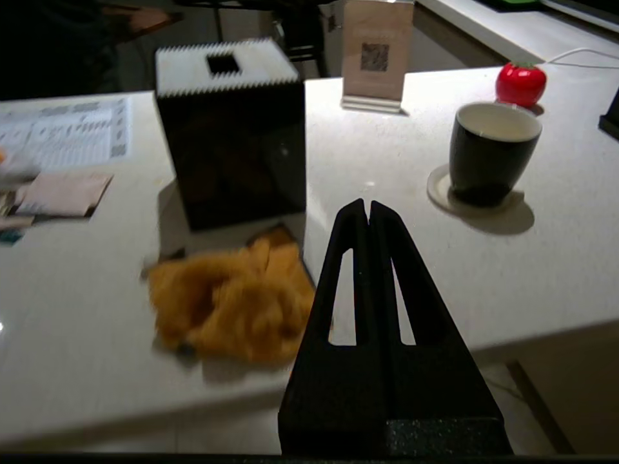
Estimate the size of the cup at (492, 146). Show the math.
Physical size ≈ 12.1 cm
Endpoints: (480, 206), (502, 104)
Apparent size = sqrt((502 - 480)^2 + (206 - 104)^2) = 104 px
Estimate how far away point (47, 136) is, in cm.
59.9
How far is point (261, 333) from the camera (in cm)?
30.2
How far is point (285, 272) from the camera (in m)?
0.380
